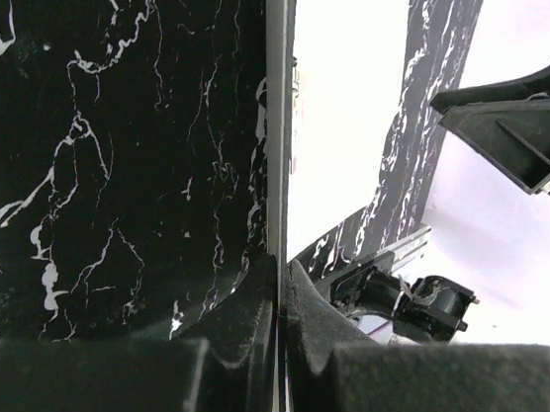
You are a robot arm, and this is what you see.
**What's the depth to the surface at 463,279?
A. 1161 mm
B. 826 mm
C. 1632 mm
D. 588 mm**
B

**What's the depth to the surface at 300,219?
A. 428 mm
B. 258 mm**
A

**What's the depth to the surface at 40,62?
A. 392 mm
B. 195 mm**
B

**What's the depth to the surface at 545,293?
A. 1241 mm
B. 3461 mm
C. 743 mm
D. 2073 mm**
C

